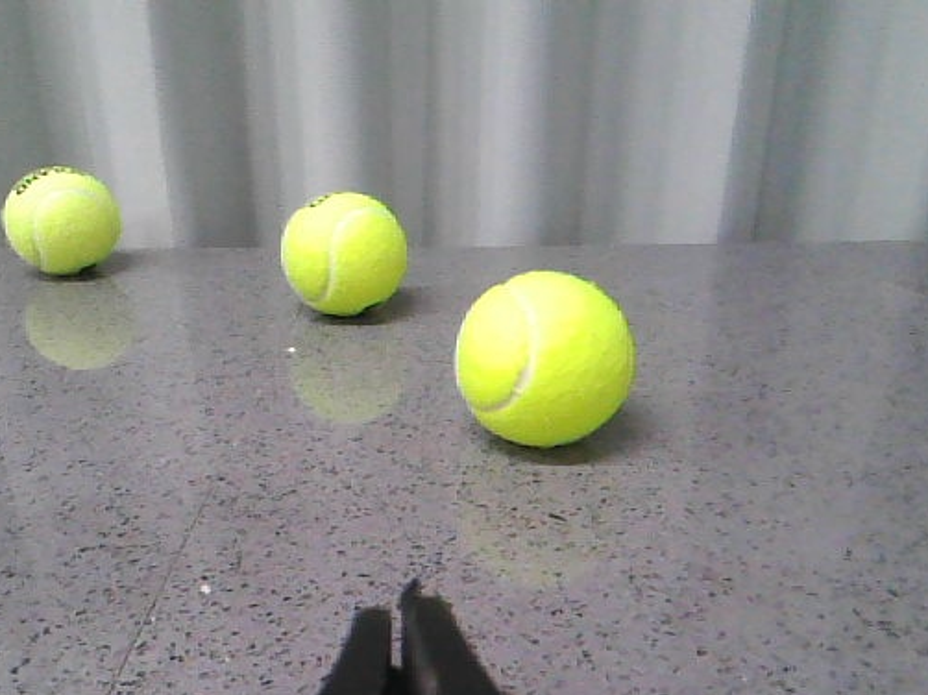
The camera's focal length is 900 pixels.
the tennis ball located at (546, 342) measured width:
6.4 cm
